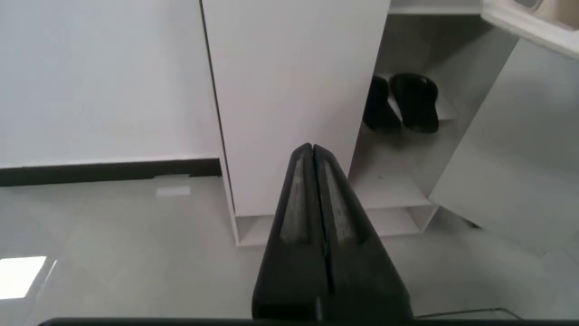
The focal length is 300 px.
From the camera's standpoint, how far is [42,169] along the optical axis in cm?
84.6

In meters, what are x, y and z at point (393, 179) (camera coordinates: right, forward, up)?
(0.291, 0.812, -0.033)

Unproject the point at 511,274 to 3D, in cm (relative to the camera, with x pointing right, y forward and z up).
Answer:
(63.0, 81.5, -30.1)

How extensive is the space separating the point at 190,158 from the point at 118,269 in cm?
35.2

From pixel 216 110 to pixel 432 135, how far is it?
0.55m

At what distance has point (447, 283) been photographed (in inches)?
30.70

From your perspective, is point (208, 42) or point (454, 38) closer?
point (208, 42)

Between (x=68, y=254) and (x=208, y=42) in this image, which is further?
(x=68, y=254)

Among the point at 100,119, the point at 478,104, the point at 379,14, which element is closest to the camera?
the point at 379,14

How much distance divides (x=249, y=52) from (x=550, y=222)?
726 mm

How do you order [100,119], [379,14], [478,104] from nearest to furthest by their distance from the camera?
[379,14], [478,104], [100,119]

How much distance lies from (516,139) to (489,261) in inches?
16.71

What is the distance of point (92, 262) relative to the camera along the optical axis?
2.432 ft

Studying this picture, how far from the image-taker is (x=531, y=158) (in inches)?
23.49

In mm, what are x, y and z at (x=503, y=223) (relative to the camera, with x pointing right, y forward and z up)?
(516, 694, -133)

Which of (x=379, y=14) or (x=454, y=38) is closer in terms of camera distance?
(x=379, y=14)

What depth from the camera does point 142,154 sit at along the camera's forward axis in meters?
0.87

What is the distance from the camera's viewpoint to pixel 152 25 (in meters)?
0.64

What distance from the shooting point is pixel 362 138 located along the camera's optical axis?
0.91 m

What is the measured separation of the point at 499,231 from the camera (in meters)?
0.70

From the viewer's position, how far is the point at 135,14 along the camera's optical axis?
619mm

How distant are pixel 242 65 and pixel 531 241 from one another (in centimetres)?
75.3

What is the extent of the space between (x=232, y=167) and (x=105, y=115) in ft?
1.32
